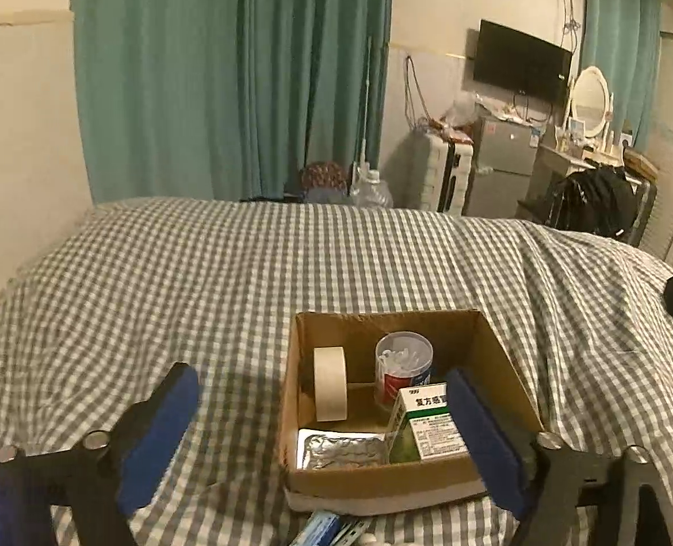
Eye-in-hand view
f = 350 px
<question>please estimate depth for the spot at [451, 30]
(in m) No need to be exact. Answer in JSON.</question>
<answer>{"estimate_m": 1.79}</answer>
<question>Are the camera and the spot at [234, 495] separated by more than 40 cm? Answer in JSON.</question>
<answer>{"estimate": false}</answer>
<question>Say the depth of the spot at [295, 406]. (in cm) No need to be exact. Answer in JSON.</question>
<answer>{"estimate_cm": 33}</answer>
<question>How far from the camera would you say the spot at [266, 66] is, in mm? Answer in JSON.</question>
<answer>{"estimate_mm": 1986}</answer>
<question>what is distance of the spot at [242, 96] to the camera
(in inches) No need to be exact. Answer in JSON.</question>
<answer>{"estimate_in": 80}</answer>
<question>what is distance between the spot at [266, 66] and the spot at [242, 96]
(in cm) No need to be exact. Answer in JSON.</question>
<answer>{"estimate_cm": 25}</answer>
